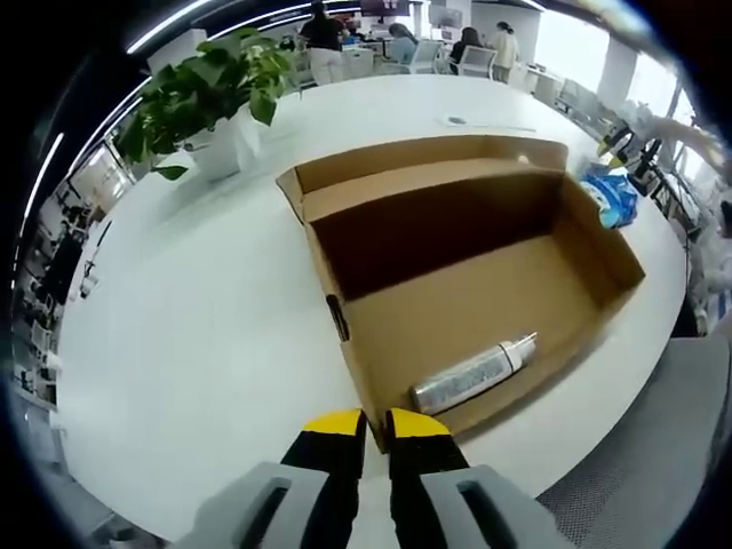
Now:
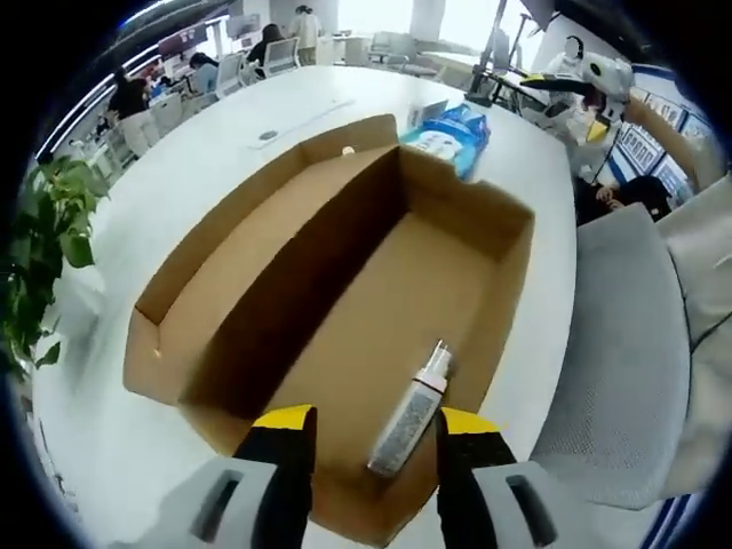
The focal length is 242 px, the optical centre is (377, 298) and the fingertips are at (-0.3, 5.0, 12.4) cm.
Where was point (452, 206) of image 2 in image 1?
[588, 240]
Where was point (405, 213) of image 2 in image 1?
[545, 234]
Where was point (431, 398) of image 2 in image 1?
[503, 369]
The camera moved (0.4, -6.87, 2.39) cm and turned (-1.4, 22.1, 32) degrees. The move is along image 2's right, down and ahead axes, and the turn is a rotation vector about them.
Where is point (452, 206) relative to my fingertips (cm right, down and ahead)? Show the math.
Same point in image 1: (588, 240)
Lens distortion: too large to triangulate
Depth ≈ 23.9 cm
Right of the camera ≈ 8.1 cm
Down from the camera ≈ -10.0 cm
From the fingertips = (right, down, depth) - fingertips = (8.1, -10.0, 23.9) - (-0.3, 5.0, 12.4) = (8.4, -15.0, 11.5) cm
Between the fingers? no
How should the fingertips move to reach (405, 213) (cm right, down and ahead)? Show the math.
Same point in image 1: (545, 234)
Lens distortion: too large to triangulate
Depth ≈ 27.9 cm
Right of the camera ≈ 3.4 cm
Down from the camera ≈ -10.4 cm
From the fingertips = (right, down, depth) - fingertips = (3.4, -10.4, 27.9) - (-0.3, 5.0, 12.4) = (3.7, -15.4, 15.5) cm
Between the fingers? no
